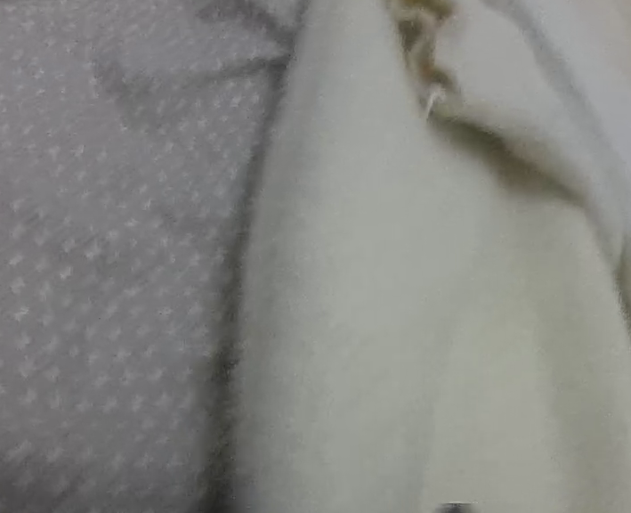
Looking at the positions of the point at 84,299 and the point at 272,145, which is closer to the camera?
the point at 84,299

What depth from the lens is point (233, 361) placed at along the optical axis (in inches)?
5.82

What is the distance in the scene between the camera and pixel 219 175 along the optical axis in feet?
0.559

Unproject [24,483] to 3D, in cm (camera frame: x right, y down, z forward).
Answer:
(-5.5, 4.0, 11.1)

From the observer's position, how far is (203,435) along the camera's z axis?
0.137 meters

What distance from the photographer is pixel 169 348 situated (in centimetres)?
14.0

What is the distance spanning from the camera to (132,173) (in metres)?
0.156

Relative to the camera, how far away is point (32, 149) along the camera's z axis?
14.4 centimetres

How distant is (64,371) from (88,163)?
5.2cm

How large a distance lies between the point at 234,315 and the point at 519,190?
0.379 ft

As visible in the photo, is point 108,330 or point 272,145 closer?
point 108,330

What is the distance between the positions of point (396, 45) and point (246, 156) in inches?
2.56

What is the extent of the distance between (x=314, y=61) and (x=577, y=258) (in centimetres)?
10.8

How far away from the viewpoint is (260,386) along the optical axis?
13.9 centimetres

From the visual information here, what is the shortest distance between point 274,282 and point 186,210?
0.029 meters

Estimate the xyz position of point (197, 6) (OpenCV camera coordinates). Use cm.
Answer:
(-3.8, -8.0, 20.1)

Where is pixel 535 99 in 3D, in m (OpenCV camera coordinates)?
(0.072, -0.055, 0.214)

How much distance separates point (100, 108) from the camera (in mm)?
161

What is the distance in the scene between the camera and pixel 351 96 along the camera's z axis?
186 millimetres

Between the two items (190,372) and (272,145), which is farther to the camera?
(272,145)

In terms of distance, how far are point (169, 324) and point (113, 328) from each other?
0.043 feet
